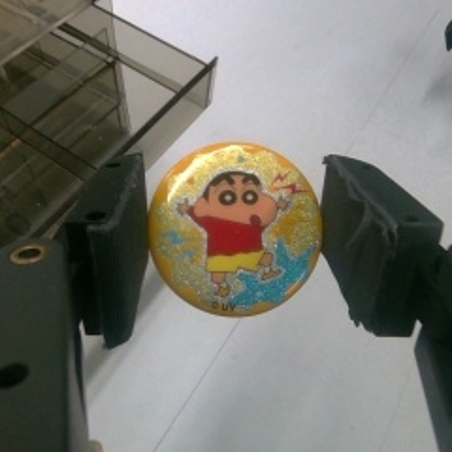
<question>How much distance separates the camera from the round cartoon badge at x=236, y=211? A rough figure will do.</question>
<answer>9 centimetres</answer>
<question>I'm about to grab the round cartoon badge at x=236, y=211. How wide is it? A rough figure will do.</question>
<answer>4 centimetres</answer>
